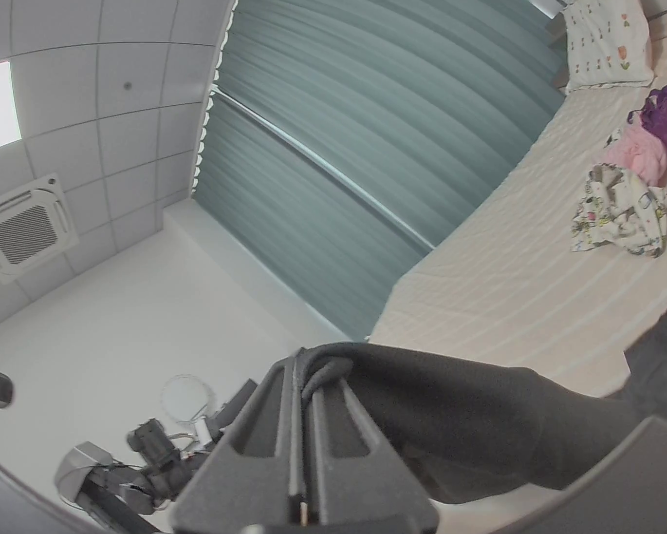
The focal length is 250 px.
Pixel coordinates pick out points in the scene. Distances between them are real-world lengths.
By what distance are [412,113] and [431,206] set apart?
2.256 feet

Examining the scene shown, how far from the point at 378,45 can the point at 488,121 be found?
2.915 ft

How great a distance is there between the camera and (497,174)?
4.914 feet

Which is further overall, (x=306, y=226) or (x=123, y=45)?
(x=306, y=226)

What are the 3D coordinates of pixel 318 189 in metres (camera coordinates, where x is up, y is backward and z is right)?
(0.680, -2.149, -0.123)

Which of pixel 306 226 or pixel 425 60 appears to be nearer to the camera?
pixel 425 60

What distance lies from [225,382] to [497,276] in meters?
2.553

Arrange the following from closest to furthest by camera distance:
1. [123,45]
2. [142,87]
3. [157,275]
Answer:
1. [123,45]
2. [142,87]
3. [157,275]

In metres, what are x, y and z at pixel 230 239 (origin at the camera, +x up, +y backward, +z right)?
(0.320, -2.971, -1.292)

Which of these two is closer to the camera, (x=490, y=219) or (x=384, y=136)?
(x=490, y=219)

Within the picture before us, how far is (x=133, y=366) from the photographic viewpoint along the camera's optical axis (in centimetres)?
198.4

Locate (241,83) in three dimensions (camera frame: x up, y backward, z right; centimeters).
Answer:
(169.0, -184.2, -81.9)

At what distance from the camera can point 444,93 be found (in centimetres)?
135.0

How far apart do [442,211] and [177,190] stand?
2995mm

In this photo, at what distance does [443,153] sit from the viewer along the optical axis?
1575 mm

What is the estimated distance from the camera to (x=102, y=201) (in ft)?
5.902

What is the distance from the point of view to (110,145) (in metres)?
1.491

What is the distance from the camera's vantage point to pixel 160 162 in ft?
7.105

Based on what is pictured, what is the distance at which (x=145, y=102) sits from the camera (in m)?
1.491

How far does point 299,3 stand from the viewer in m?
1.266

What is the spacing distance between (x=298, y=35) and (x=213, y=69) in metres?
1.020

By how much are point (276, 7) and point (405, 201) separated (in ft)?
6.243

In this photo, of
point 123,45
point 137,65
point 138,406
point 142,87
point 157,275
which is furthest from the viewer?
point 157,275
